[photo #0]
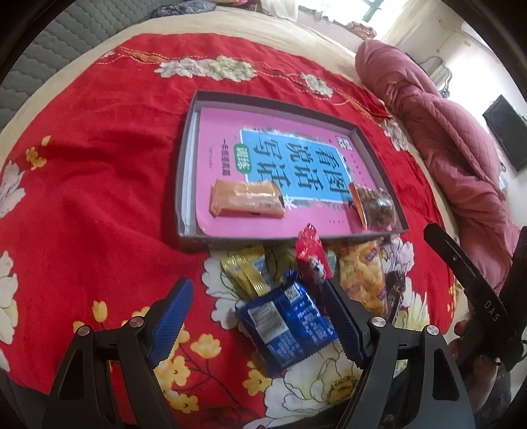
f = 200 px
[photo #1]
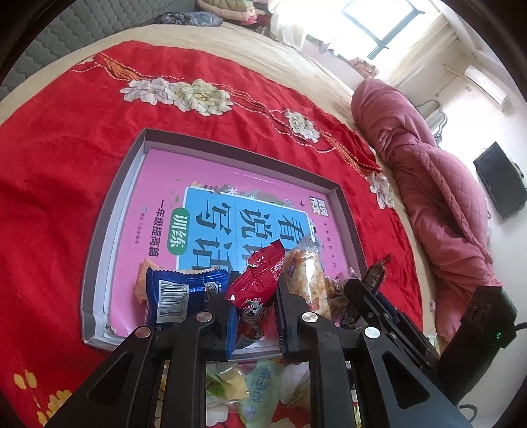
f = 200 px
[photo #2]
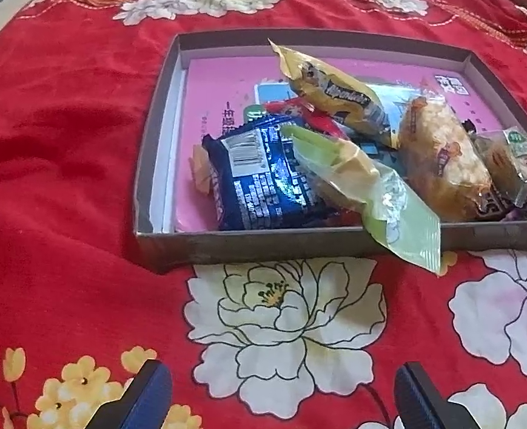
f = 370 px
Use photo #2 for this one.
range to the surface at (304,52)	33.3 cm
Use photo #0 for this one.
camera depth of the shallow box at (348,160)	31.0 cm
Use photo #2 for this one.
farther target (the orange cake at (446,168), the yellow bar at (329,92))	the yellow bar
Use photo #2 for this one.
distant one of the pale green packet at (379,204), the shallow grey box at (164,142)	the shallow grey box
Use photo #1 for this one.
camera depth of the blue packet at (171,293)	11.9 cm
